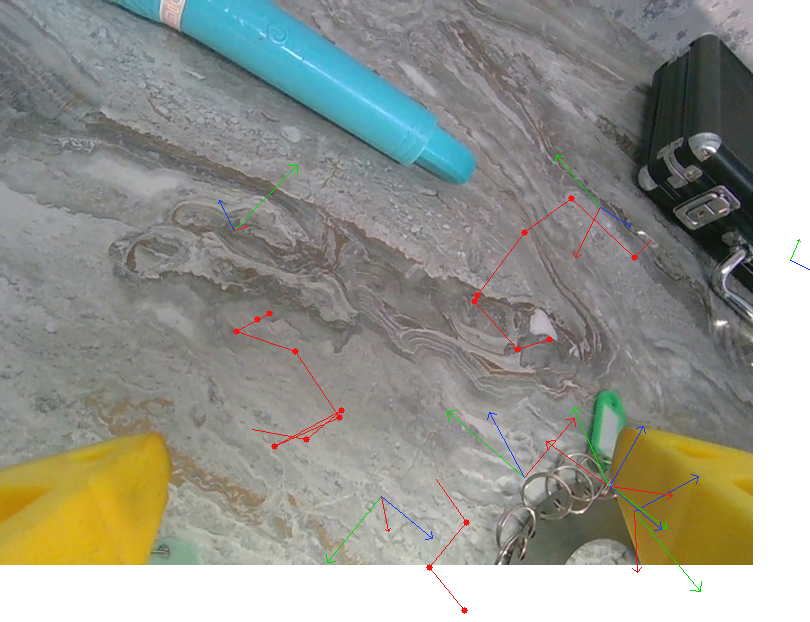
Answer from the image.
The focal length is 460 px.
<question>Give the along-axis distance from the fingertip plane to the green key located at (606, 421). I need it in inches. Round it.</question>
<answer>5 inches</answer>
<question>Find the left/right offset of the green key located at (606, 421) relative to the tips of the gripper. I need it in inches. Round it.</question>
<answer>Right 5 inches</answer>
